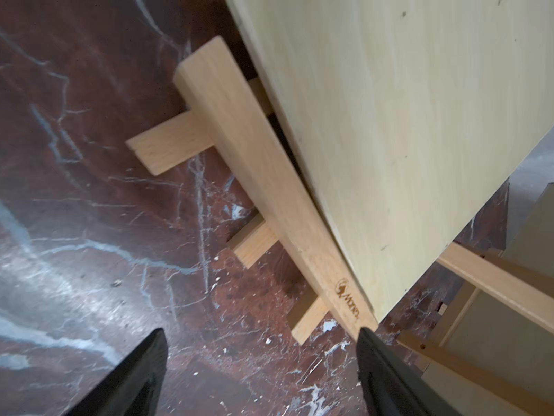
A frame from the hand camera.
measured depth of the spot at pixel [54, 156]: 4 inches
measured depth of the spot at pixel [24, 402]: 5 inches
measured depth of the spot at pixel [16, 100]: 3 inches
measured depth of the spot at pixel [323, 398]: 12 inches
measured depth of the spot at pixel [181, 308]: 6 inches
